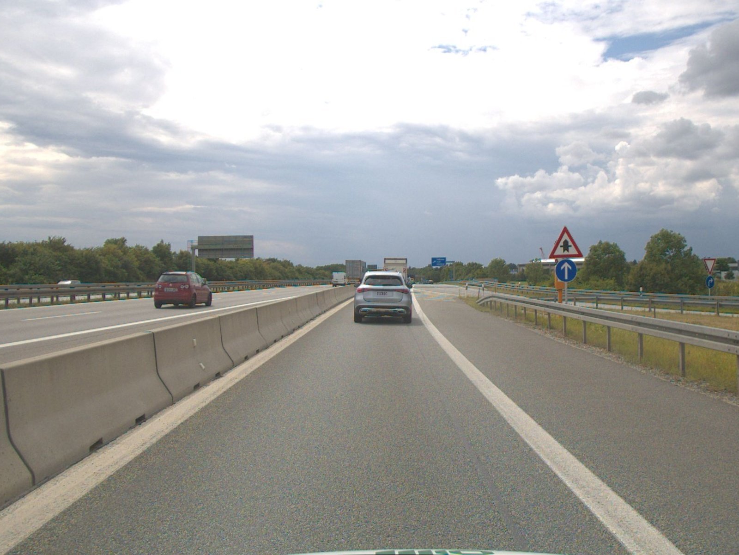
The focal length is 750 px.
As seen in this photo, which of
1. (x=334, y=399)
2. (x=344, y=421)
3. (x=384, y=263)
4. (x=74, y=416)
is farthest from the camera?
(x=384, y=263)

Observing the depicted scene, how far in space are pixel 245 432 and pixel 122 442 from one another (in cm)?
110

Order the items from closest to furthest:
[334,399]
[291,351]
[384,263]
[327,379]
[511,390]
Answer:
[334,399]
[511,390]
[327,379]
[291,351]
[384,263]

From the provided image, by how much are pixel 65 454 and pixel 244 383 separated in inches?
180

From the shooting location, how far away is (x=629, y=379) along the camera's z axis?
1098cm

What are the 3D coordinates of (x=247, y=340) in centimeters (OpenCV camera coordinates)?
(-231, 113, 1424)

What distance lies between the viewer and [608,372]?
39.2 feet

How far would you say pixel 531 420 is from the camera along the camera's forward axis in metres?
7.92

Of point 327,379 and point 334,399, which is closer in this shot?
point 334,399

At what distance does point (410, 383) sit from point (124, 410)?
14.3 feet

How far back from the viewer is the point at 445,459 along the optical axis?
20.7ft

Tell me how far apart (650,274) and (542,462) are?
5094cm

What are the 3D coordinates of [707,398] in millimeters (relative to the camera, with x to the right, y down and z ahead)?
(4250, 1451, 9248)

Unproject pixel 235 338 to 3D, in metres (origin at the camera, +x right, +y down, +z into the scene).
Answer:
(-2.39, 1.03, 13.42)

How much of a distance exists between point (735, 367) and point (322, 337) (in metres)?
9.22

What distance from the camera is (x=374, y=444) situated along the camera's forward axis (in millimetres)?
6742

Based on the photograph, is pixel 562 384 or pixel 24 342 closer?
pixel 562 384

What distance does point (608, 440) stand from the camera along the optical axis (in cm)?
684

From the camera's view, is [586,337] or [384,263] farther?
[384,263]

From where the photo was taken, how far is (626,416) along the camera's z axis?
8136 mm

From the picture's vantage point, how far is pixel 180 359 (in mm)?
9859

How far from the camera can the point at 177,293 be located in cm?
3154

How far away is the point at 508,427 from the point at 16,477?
452cm
